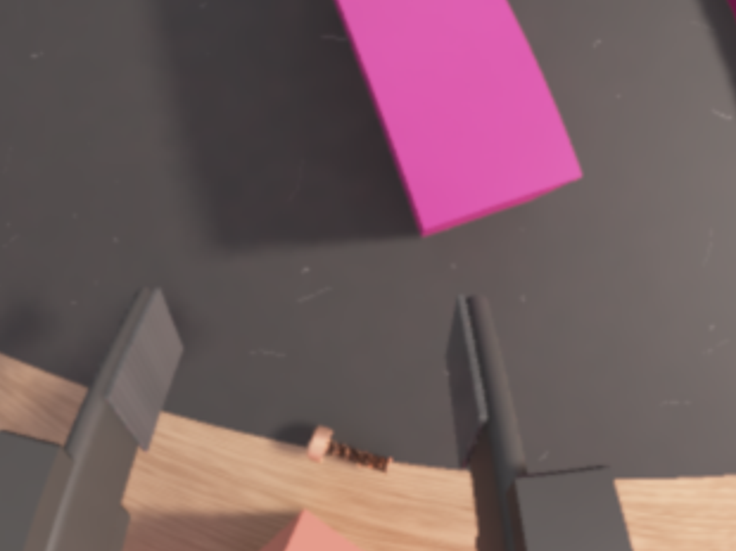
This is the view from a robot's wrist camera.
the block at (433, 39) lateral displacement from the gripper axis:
3.2 cm to the right.
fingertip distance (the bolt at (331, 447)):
9.7 cm.
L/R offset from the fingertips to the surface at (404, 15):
2.4 cm to the right.
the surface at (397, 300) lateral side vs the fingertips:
Right.
